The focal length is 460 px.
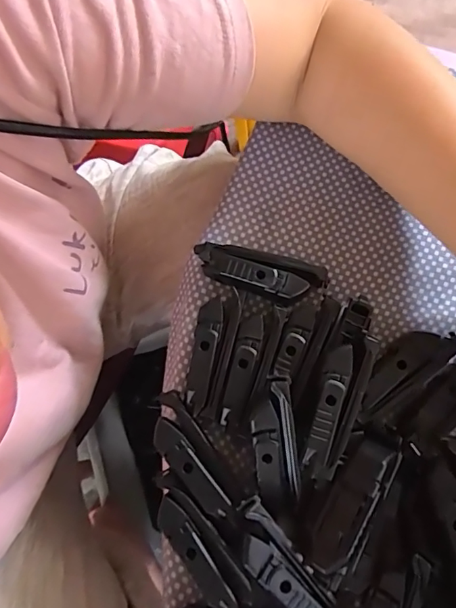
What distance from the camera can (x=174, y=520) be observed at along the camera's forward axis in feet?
0.82

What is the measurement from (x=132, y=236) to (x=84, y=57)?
7.61 inches

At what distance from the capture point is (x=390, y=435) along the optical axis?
0.24m

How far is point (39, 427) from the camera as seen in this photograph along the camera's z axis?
306 mm

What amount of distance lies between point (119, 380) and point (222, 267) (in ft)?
2.17

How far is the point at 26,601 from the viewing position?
1.134 feet

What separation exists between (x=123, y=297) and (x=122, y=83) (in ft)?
0.75

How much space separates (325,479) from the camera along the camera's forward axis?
236 mm

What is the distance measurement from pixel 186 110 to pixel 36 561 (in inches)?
13.52

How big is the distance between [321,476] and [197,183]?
22.8 centimetres

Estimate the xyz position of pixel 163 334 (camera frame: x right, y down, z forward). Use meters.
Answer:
(-0.127, 0.056, 0.947)

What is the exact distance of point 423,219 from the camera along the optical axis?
0.25m

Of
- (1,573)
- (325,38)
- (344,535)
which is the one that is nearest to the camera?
(344,535)

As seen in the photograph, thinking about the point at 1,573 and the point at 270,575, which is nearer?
the point at 270,575

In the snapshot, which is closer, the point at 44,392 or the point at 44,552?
the point at 44,392

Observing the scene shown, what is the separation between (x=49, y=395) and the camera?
0.31 meters

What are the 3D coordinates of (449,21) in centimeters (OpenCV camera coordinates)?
(16.1, -20.6, 31.3)

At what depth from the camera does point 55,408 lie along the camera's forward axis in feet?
1.05

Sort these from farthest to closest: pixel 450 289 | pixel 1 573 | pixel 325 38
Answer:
pixel 1 573, pixel 450 289, pixel 325 38

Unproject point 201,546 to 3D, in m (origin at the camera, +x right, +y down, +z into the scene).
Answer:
(-0.012, 0.120, 0.243)

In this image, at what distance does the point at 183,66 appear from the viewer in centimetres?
22.6

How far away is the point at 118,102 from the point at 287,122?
0.13 m

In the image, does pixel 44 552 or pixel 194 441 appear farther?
pixel 44 552
